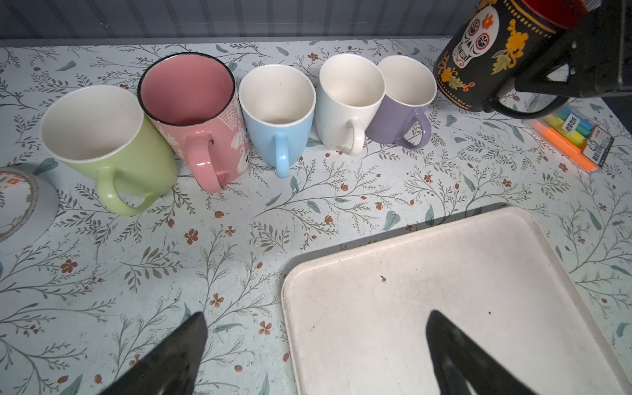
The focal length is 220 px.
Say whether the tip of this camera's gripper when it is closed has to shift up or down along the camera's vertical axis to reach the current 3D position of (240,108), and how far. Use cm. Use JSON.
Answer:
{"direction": "up", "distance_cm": 14.1}

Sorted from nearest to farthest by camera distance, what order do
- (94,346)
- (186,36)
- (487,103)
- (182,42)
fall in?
(94,346) < (487,103) < (182,42) < (186,36)

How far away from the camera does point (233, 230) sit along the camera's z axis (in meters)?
0.28

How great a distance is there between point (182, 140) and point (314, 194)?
0.552 ft

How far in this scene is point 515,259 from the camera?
1.018 ft

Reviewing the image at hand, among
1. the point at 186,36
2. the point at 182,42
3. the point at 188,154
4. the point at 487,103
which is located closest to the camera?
the point at 188,154

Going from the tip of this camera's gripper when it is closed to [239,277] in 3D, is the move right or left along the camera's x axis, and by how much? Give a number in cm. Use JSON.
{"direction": "left", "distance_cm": 9.1}

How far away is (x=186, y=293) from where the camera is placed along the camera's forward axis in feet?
0.82

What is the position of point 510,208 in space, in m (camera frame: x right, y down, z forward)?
(0.288, 0.014, 0.329)

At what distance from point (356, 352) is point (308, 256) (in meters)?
0.11

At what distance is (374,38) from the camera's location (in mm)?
457

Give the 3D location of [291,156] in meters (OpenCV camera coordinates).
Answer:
(-0.032, -0.050, 0.286)

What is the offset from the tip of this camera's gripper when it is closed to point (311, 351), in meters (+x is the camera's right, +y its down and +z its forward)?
(-0.005, 0.106, 0.148)

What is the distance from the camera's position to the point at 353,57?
278mm

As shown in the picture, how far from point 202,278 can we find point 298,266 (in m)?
0.11

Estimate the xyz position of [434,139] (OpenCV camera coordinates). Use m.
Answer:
(0.201, -0.093, 0.378)

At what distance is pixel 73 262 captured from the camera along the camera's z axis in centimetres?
24.8

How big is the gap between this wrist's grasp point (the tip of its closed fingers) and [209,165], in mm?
159

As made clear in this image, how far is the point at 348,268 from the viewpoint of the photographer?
0.915 ft

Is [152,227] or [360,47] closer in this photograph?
[152,227]

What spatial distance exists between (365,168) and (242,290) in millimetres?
230

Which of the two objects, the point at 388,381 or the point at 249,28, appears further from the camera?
the point at 249,28

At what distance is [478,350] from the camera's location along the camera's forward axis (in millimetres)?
71

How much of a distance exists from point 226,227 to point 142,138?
126 mm

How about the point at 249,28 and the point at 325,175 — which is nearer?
the point at 325,175

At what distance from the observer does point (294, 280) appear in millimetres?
266

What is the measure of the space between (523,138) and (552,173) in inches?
2.85
